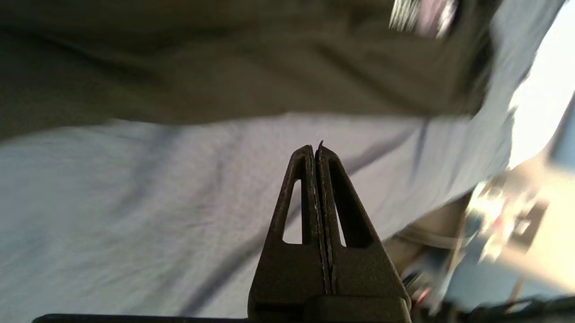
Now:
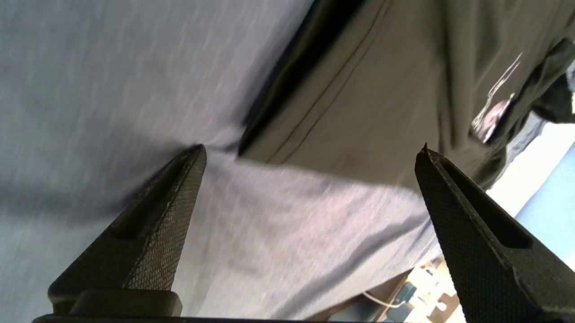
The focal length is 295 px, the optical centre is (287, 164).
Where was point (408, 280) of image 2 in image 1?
[469, 212]
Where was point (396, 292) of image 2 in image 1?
[461, 228]
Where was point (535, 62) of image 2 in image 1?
out of view
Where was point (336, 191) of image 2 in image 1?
[158, 154]
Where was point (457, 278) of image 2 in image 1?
on the gripper
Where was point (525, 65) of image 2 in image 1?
out of view
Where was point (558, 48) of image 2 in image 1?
out of view
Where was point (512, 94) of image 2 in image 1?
out of view
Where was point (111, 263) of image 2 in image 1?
on the gripper
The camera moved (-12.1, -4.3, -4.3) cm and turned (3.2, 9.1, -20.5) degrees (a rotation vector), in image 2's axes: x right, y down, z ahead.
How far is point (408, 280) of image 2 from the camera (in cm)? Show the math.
In image 1: (469, 212)
Lens distortion: small
Corrected for the turn = (469, 212) rotated by (-3.2, -9.1, 20.5) degrees = (384, 274)
Parallax in x = 384 - 408 = -24 px
Pixels from centre = 384 - 287 = 97 px
Depth = (focal length * move right - pixels from centre * move ahead) / parallax = (295 * (-12.1) - 97 * (-4.3)) / (-24) = (-3569.5 - (-417.1)) / (-24) = -3152.4 / (-24) = 131.3 cm
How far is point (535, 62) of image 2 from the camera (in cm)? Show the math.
In image 1: out of view, so can't triangulate
Depth by eye ~ 39.4 cm
